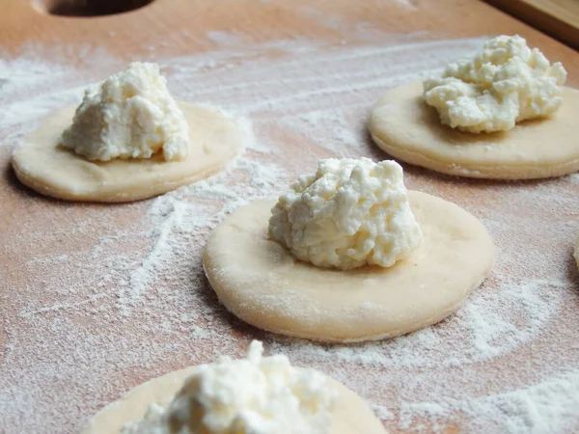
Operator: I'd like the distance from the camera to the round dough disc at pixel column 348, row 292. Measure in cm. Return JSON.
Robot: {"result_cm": 29.9}
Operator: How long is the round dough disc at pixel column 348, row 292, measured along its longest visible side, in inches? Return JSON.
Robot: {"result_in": 3.2}
